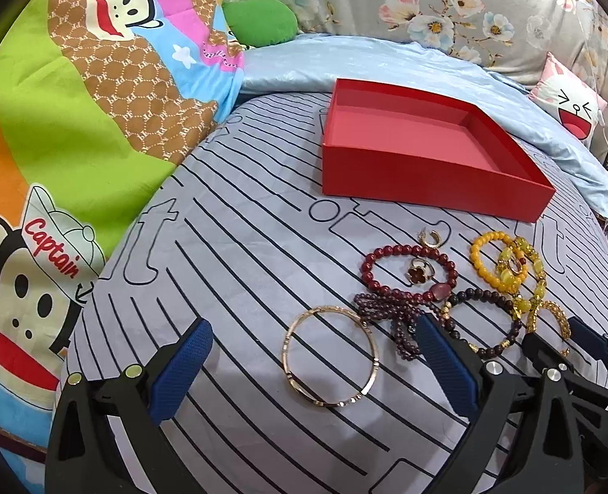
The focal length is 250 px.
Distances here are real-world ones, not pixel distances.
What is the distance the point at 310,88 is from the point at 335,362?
16.70 inches

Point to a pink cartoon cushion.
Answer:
[571,99]

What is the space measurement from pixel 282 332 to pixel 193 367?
0.198ft

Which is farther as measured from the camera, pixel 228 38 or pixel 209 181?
pixel 228 38

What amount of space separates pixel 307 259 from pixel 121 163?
25.8 cm

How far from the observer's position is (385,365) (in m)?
0.125

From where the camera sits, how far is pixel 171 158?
0.896 ft

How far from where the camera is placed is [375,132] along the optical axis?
0.286 metres

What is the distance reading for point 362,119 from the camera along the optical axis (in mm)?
311

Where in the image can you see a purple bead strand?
(396, 310)

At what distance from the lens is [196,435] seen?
99mm

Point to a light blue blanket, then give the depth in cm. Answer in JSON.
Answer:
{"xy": [291, 70], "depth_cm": 38.1}

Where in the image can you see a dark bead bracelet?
(510,305)

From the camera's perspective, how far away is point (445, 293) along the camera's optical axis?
5.75 inches

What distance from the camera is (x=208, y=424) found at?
10.5 centimetres

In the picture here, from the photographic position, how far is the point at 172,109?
307mm

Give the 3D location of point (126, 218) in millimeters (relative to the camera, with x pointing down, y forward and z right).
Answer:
(-32, 231, -203)

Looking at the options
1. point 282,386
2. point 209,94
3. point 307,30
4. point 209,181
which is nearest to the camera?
point 282,386

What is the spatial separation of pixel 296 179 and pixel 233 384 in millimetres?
179

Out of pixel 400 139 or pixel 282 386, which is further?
pixel 400 139

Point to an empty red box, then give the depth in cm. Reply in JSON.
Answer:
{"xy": [428, 176], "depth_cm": 17.4}

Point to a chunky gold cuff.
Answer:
[559,317]

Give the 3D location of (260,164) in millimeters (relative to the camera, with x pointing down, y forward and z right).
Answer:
(-84, 242, -45)
